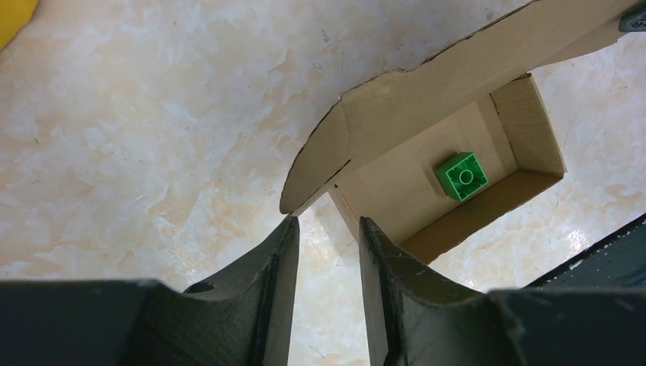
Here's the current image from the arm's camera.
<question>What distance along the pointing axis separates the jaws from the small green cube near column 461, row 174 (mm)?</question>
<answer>About 118 mm.</answer>
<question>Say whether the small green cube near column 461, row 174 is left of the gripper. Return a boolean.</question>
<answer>False</answer>
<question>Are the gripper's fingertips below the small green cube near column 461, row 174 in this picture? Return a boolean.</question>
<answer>True.</answer>
